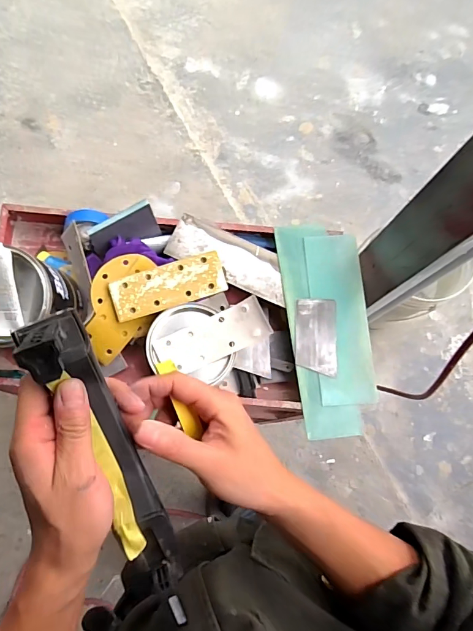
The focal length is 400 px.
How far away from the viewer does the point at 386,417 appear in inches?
58.85

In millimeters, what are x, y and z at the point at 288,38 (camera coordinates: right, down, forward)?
(197, -1150, 1935)

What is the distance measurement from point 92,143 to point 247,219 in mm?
695

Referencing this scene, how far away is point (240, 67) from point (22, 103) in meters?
0.920

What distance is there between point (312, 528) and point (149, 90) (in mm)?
1859

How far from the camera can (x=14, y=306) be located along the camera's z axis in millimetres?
568

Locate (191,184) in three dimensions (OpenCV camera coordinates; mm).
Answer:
(-187, -486, 1616)

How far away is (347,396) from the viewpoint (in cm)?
71.5

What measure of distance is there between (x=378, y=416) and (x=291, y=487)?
4.367ft

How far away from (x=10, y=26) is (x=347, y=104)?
1.436 m

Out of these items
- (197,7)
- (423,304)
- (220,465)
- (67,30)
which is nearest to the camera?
(220,465)

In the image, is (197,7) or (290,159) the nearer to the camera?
(290,159)

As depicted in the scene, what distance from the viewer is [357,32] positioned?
6.447 feet

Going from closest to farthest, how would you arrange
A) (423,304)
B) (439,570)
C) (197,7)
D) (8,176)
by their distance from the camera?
(439,570) < (423,304) < (8,176) < (197,7)

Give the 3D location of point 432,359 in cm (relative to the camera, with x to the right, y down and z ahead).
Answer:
(73.2, 19.1, 162.0)

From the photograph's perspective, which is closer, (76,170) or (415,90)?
(76,170)

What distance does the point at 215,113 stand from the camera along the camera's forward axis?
1783 mm

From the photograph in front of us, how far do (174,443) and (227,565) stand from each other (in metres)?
0.143

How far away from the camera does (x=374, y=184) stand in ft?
5.737

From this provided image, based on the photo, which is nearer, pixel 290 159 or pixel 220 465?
pixel 220 465

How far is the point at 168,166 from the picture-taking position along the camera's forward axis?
163.3 centimetres

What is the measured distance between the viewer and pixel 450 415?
1537 millimetres

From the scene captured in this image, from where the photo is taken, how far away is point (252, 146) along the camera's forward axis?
5.794ft
